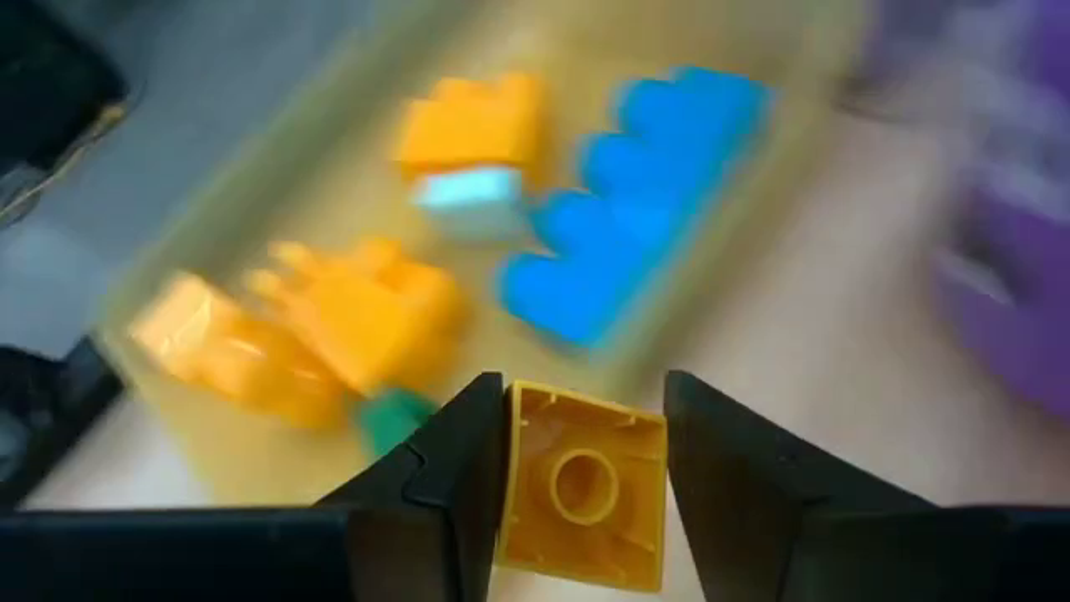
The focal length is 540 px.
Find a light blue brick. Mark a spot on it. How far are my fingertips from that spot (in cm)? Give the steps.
Where the fingertips would meet: pixel (588, 400), depth: about 11.0 cm
Light blue brick: pixel (470, 199), depth: about 22.3 cm
Forward = object depth - fingertip depth = 22.3 - 11.0 = 11.3 cm
Right of the fingertips: about -3.8 cm
Down from the fingertips: about -6.3 cm
Distance = sqrt(forward^2 + right^2 + down^2) = sqrt(11.3^2 + (-3.8)^2 + (-6.3)^2) = 13.5 cm
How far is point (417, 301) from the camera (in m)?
0.21
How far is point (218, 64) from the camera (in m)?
2.06
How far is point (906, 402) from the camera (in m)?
0.18
